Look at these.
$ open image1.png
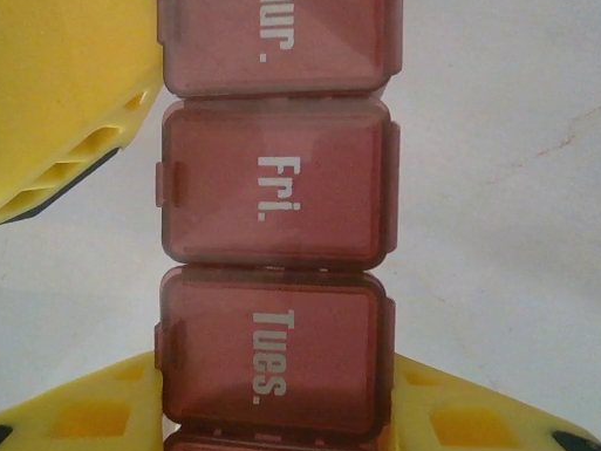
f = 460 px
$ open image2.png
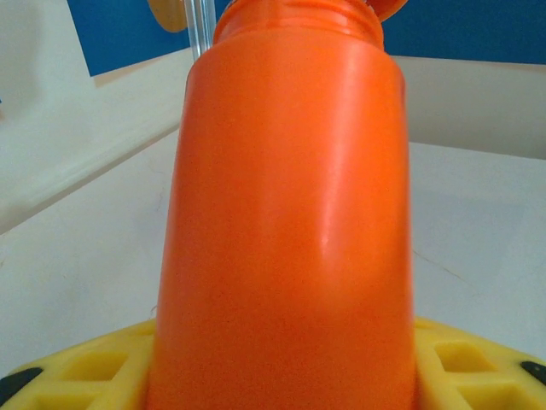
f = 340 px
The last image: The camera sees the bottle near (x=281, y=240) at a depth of five centimetres.
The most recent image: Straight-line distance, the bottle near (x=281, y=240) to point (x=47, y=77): forty-eight centimetres.
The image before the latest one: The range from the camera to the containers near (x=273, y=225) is eight centimetres.
